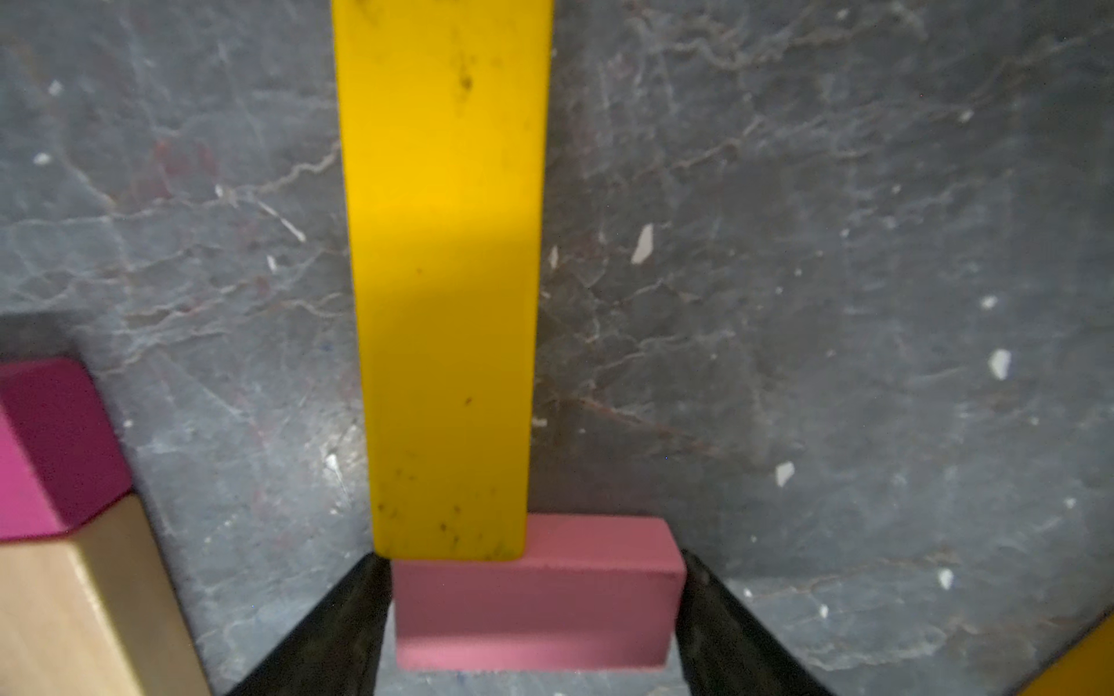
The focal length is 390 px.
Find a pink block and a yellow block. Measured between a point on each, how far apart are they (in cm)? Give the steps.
Pink block: at (570, 607), depth ≈ 8.2 cm
Yellow block: at (442, 66), depth ≈ 5.4 cm
Offset across the image ≈ 8.9 cm
Depth offset = 8.2 - 5.4 = 2.8 cm
Total distance = √(offset across the image² + depth offset²) = √(8.9² + 2.8²) = 9.3 cm
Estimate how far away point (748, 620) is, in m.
0.070
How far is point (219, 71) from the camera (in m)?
0.065
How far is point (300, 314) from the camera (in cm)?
7.7
